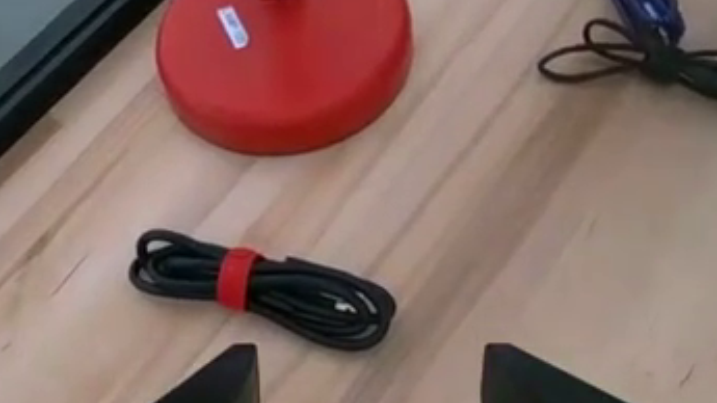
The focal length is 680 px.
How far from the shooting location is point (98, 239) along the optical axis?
0.353m

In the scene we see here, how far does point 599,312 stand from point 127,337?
225mm

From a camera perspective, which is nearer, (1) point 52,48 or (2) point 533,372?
(2) point 533,372

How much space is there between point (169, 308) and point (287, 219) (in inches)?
2.98

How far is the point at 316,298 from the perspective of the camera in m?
0.309

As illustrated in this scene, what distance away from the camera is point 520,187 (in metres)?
0.351

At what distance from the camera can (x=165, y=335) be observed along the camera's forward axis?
0.321m

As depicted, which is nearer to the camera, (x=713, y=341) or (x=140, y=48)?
(x=713, y=341)

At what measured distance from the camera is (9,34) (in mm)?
1748

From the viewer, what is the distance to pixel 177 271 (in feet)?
1.044

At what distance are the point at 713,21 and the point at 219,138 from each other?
0.937 ft

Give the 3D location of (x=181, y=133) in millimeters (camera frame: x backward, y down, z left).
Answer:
(-387, -38, 102)

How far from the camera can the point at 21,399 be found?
12.12 inches

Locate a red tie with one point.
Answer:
(237, 277)

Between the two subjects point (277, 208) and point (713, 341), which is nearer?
point (713, 341)

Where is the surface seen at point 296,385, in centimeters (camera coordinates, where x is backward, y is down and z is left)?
(-30.4, 8.5, 2.9)

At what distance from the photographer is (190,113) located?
0.371m

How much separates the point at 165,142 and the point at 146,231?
2.91 inches
